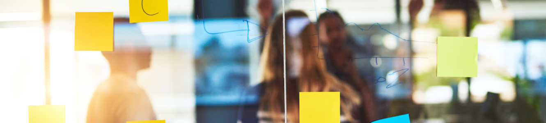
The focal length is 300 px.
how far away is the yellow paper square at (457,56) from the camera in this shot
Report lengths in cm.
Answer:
55.8 cm
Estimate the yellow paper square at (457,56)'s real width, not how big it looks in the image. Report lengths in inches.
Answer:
3.3 in
